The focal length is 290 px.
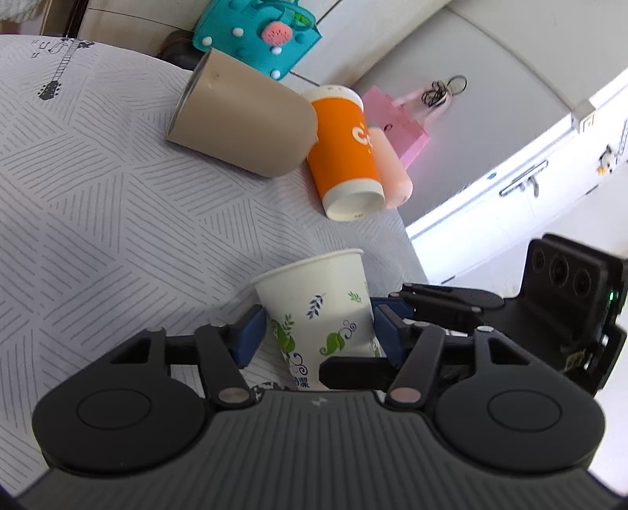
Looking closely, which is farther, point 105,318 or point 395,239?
point 395,239

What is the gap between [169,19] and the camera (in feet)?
1.85

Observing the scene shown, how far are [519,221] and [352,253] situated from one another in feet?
4.28

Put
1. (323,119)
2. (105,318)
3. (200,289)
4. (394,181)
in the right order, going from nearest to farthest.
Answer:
(105,318) < (200,289) < (323,119) < (394,181)

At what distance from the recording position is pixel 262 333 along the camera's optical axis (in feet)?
0.45

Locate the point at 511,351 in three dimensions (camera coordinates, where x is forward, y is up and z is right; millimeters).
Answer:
(76, -36, 64)

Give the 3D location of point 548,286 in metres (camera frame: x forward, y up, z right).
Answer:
(0.156, -0.032, 0.163)

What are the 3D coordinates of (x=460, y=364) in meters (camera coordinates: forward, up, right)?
(0.090, -0.044, 0.051)

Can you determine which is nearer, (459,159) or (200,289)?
(200,289)

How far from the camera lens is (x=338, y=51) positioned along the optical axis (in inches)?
35.80

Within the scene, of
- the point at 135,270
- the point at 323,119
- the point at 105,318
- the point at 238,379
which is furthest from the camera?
the point at 323,119

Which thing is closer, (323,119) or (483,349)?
(483,349)

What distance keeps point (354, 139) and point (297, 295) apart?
18.6 centimetres

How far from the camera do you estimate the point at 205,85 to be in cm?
15.1

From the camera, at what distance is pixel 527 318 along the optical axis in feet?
0.54

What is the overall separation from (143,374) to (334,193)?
222 millimetres

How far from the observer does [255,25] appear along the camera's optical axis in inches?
21.48

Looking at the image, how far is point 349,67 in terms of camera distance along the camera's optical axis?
100.2 cm

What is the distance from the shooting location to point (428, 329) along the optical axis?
100 millimetres

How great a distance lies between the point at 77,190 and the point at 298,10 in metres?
0.69

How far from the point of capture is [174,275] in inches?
5.95

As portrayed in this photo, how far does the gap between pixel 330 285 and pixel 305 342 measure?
3.2 centimetres

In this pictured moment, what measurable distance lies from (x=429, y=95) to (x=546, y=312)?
879 mm
